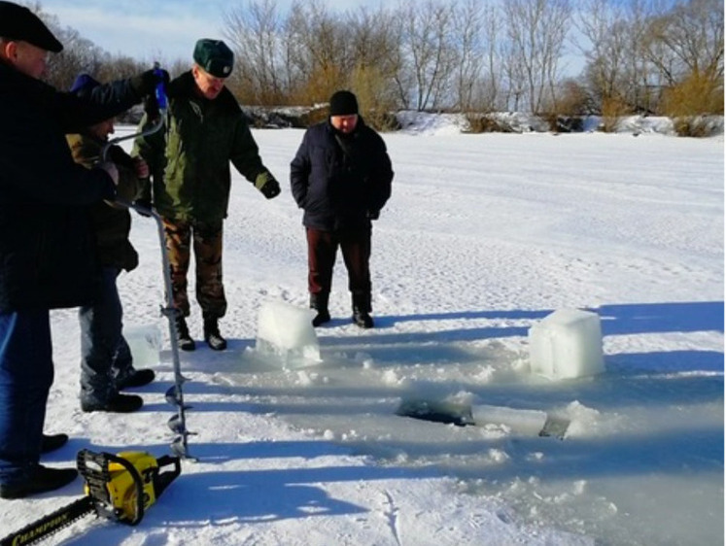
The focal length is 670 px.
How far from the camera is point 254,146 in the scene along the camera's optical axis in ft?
14.7

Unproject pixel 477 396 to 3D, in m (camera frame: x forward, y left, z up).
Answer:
(3.81, -0.66, -0.71)

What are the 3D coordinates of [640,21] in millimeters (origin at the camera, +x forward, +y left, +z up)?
(40250, -16781, 15168)

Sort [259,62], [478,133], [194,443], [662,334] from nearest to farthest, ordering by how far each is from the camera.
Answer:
[194,443], [662,334], [478,133], [259,62]

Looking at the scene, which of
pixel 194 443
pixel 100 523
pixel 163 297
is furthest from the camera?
pixel 163 297

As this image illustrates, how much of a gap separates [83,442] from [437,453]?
5.60 feet

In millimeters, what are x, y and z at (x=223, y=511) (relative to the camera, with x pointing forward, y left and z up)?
(2654, 557, -950)

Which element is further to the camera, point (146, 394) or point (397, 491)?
point (146, 394)

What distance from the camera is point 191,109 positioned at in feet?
13.5

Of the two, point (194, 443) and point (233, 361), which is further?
point (233, 361)

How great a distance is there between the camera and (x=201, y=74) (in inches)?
157

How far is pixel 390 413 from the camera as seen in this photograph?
11.9 ft

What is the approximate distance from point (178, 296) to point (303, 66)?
4404 cm

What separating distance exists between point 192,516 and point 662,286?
482 centimetres

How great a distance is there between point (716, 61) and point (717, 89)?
18.1 ft

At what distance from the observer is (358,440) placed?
330cm

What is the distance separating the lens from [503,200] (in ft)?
35.7

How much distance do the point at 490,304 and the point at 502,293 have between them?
0.35m

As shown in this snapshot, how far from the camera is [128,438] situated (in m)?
3.25

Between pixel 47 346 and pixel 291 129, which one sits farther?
pixel 291 129

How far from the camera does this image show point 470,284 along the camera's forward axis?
6.10 metres

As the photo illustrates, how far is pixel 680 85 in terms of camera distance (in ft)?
100

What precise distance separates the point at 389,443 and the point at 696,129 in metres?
28.3
